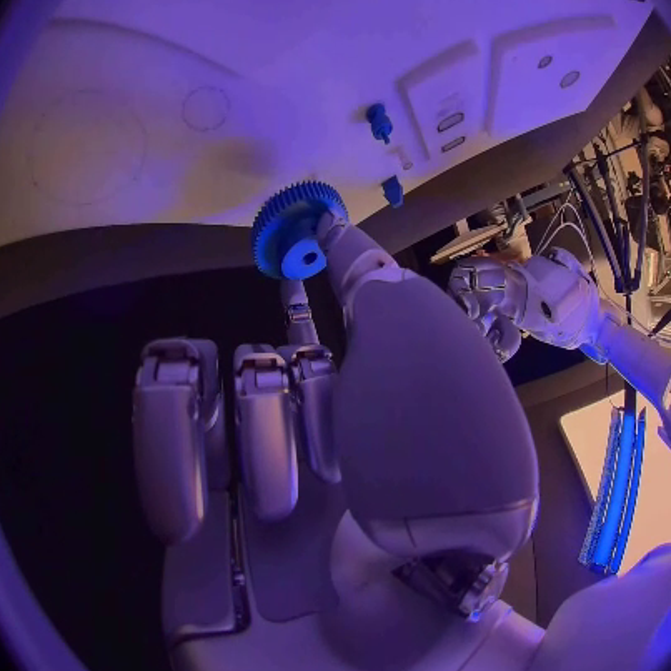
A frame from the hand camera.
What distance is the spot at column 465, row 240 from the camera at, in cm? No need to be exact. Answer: 132 cm.
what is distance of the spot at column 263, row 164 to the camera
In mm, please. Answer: 130 mm.
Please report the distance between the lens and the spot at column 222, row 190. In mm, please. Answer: 136 mm.
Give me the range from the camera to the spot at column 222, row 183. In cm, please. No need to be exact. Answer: 13 cm.
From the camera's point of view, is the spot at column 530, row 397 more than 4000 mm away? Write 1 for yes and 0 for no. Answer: 0
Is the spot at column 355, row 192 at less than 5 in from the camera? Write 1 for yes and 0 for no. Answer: 0
